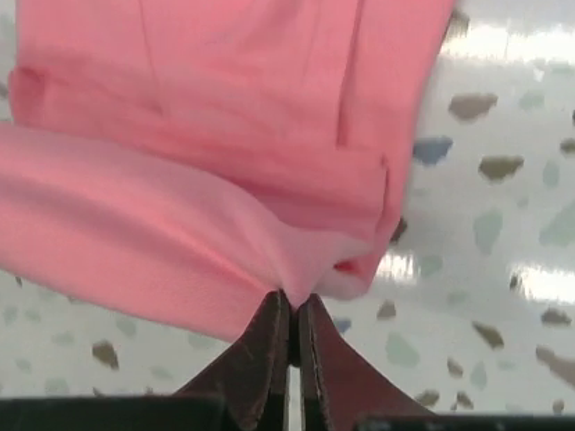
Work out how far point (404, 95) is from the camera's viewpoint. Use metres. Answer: 0.250 m
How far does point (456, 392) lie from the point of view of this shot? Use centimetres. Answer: 27.1 cm
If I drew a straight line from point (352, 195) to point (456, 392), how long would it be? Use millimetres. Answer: 115 mm
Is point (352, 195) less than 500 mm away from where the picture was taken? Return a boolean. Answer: true
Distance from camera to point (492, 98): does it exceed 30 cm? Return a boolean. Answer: false
